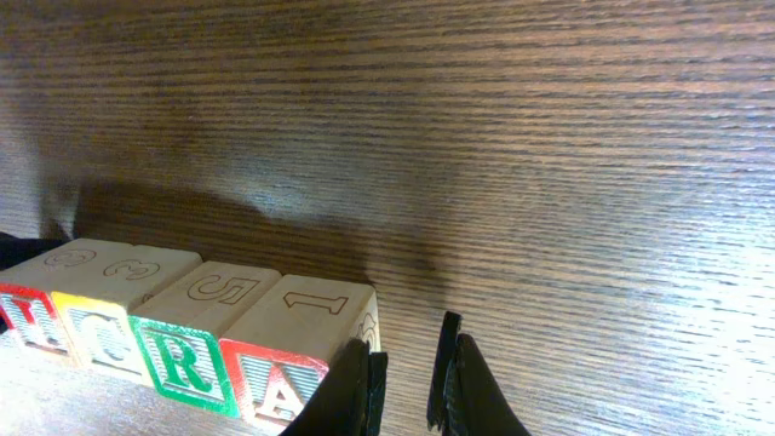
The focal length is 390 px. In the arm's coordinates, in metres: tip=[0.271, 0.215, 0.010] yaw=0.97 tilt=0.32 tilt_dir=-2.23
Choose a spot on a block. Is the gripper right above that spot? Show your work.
Block: pixel (182, 321)
Going straight down, the gripper lands at: (405, 313)
Error right in the picture ≈ -0.051 m
Error up in the picture ≈ 0.005 m, after correcting for the viewing angle (in raw pixels, the point is below the landing spot)
Picture right, in the arm's axes = (cos(yaw), sin(yaw)) = (cos(0.97), sin(0.97)) = (0.565, 0.825)
Picture up, in the arm's axes = (-sin(yaw), cos(yaw)) = (-0.825, 0.565)
Move = error right × picture right + error up × picture up = -0.051 × (0.565, 0.825) + 0.005 × (-0.825, 0.565) = (-0.033, -0.039) m
Target = tip + move = (0.271, 0.215) + (-0.033, -0.039) = (0.238, 0.176) m
Length of the move = √((-0.033)² + (-0.039)²) = 0.051 m
Lined up (within 0.02 m)? 0.051 ≥ 0.02, so no
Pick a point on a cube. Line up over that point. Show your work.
Cube: pixel (95, 300)
Going straight down, the gripper lands at: (405, 313)
Error right in the picture ≈ -0.080 m
Error up in the picture ≈ 0.006 m
Picture right, in the arm's axes = (cos(yaw), sin(yaw)) = (cos(0.97), sin(0.97)) = (0.565, 0.825)
Picture up, in the arm's axes = (-sin(yaw), cos(yaw)) = (-0.825, 0.565)
Move = error right × picture right + error up × picture up = -0.080 × (0.565, 0.825) + 0.006 × (-0.825, 0.565) = (-0.050, -0.063) m
Target = tip + move = (0.271, 0.215) + (-0.050, -0.063) = (0.221, 0.152) m
Length of the move = √((-0.050)² + (-0.063)²) = 0.080 m
Lined up already (within 0.02 m)? 0.080 ≥ 0.02, so no
